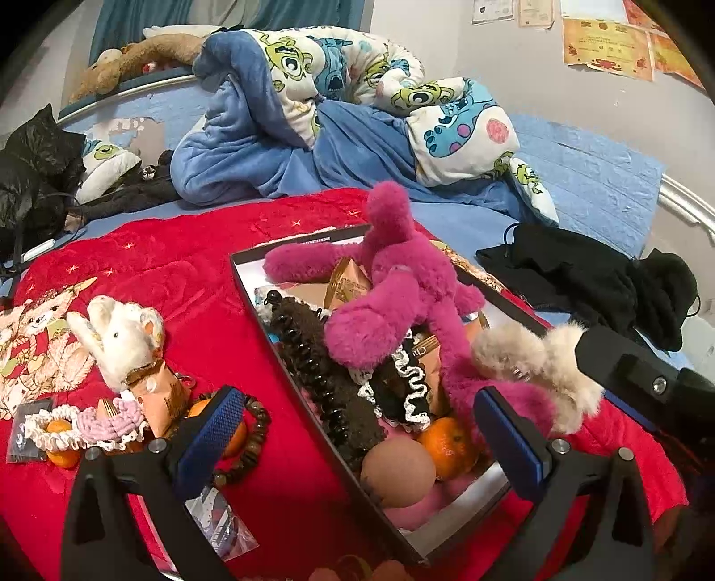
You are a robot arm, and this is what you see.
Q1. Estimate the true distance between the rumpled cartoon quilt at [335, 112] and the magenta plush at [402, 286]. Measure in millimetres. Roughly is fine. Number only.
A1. 757

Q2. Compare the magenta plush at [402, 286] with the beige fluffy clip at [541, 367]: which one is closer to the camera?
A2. beige fluffy clip

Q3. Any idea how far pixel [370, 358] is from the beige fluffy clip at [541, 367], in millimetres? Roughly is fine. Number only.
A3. 94

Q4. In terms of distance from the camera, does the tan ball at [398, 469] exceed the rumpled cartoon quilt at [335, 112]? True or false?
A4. false

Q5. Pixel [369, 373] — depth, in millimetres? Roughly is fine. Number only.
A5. 158

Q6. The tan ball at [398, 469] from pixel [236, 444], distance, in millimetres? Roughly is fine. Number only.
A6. 98

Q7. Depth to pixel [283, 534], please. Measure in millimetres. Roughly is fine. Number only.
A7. 108

